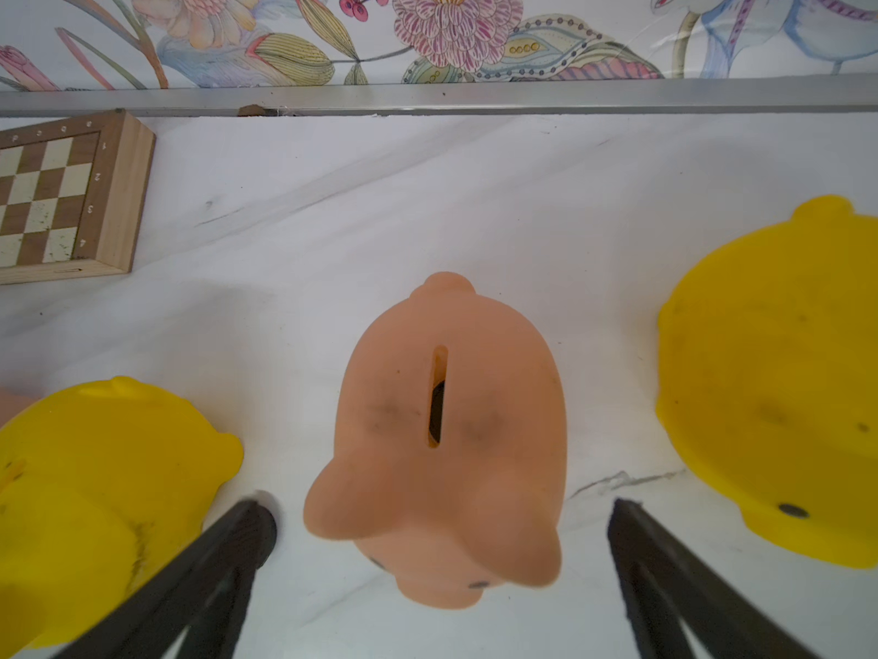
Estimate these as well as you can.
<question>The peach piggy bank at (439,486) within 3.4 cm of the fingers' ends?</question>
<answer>yes</answer>
